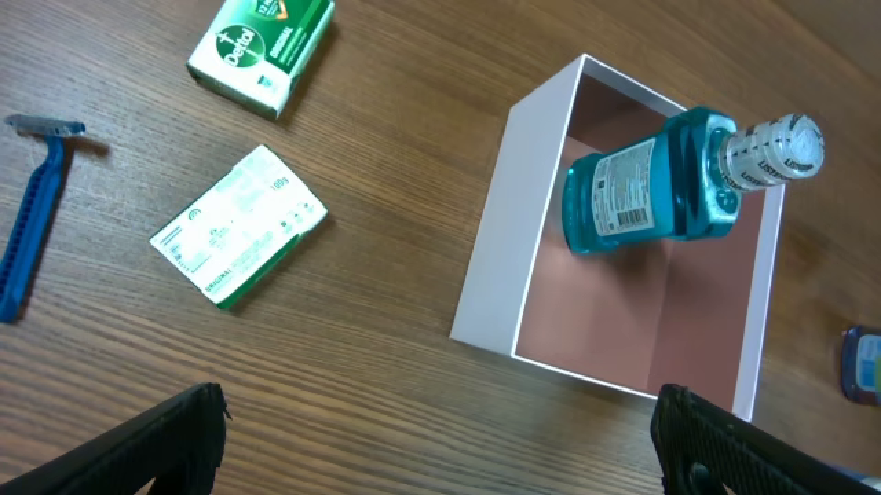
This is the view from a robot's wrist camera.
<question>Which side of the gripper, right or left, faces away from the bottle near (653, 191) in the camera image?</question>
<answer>Left</answer>
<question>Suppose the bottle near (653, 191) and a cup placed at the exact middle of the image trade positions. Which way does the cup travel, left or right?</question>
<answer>Right</answer>
